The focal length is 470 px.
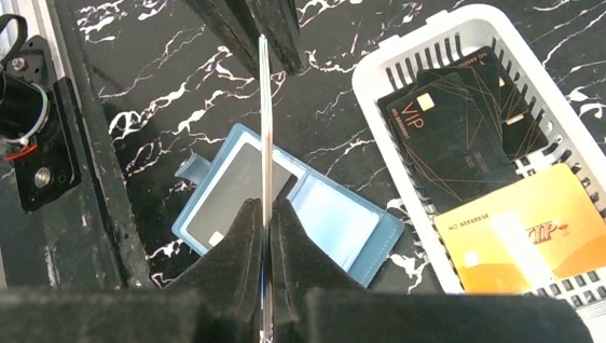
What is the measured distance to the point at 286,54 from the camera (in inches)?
5.96

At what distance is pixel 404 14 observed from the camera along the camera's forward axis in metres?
0.368

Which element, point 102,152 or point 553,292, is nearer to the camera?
point 553,292

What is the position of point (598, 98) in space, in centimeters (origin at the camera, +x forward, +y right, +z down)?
(31.1, 19.1, -4.7)

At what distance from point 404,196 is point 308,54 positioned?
159mm

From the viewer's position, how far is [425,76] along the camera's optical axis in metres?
0.336

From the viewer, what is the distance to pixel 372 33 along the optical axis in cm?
37.4

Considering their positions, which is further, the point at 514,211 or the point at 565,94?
the point at 565,94

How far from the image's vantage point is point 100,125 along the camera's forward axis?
1.461 ft

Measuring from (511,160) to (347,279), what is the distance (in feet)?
0.849

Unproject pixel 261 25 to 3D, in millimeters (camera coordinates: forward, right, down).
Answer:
(139, -13, -44)

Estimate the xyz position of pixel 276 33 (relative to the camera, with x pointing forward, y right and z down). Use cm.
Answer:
(14.3, -0.8, -4.3)

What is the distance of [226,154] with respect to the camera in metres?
0.373

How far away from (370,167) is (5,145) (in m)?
0.387

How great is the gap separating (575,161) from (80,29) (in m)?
0.477

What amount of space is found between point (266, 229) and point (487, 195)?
22.3cm

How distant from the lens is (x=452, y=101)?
325mm

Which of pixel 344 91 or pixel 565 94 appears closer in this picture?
pixel 565 94

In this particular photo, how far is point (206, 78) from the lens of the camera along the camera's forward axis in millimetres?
417

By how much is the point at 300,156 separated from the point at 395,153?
0.089 m

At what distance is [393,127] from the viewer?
0.336m

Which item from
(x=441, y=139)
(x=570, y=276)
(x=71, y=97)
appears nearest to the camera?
(x=570, y=276)

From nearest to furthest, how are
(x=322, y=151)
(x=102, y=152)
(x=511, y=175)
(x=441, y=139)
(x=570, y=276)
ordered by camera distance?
(x=570, y=276) → (x=511, y=175) → (x=441, y=139) → (x=322, y=151) → (x=102, y=152)
